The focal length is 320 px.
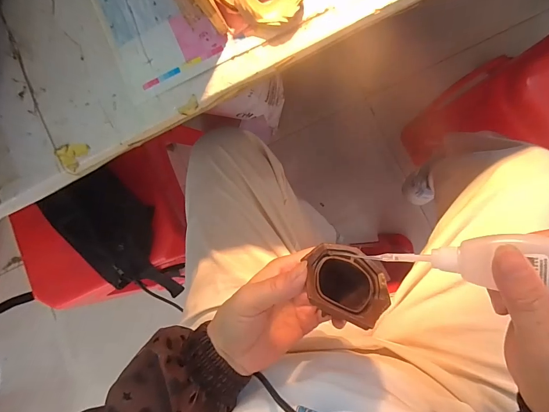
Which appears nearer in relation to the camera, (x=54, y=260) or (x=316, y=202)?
(x=54, y=260)

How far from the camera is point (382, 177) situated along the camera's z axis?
923 millimetres

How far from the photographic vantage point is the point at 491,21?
2.824ft

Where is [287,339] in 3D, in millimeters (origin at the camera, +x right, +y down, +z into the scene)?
(11, 113, 283)

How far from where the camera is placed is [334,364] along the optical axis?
0.30 m

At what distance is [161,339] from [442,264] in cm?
21.9

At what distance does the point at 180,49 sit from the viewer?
264 mm

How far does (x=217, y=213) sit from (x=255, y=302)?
0.18 metres

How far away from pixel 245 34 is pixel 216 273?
255mm

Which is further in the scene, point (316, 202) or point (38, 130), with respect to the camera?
point (316, 202)

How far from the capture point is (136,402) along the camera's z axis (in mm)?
262

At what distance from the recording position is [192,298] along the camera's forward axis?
393mm

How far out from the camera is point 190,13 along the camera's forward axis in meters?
0.23

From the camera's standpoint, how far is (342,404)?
0.874 ft

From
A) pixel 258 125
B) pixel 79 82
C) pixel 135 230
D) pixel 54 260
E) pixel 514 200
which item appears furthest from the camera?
pixel 258 125

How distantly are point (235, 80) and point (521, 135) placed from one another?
1.753 feet

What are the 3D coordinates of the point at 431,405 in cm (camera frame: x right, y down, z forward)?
(12.9, 16.3, 27.3)

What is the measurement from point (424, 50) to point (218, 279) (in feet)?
2.96

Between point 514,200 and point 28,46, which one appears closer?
point 28,46

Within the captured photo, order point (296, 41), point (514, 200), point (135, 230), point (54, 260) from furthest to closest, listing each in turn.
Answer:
1. point (54, 260)
2. point (135, 230)
3. point (514, 200)
4. point (296, 41)

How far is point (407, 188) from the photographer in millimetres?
785

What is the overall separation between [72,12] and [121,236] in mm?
327

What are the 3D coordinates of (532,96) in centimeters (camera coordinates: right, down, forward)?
(40.0, -17.0, 47.7)
